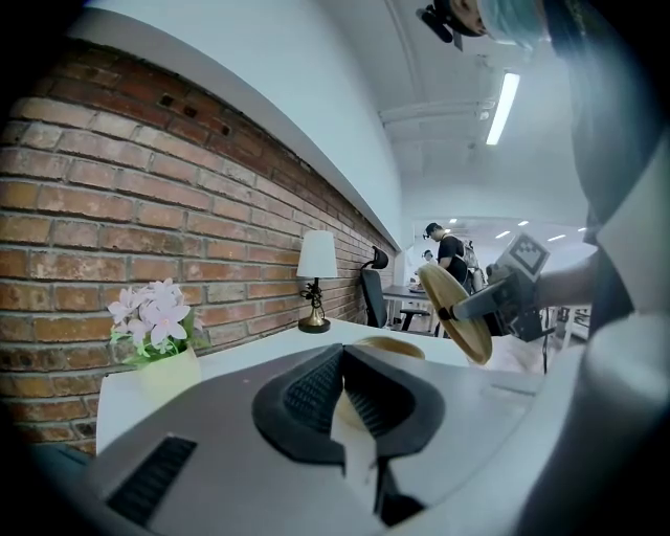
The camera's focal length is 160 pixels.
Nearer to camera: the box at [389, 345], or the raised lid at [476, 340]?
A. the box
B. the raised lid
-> B
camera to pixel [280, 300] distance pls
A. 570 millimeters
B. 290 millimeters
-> A
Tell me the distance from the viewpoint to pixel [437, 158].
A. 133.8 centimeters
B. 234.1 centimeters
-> B
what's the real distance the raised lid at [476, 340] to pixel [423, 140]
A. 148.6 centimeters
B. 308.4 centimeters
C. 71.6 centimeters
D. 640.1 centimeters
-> B
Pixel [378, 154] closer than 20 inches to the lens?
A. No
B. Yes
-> A
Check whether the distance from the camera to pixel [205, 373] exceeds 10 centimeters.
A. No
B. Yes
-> B
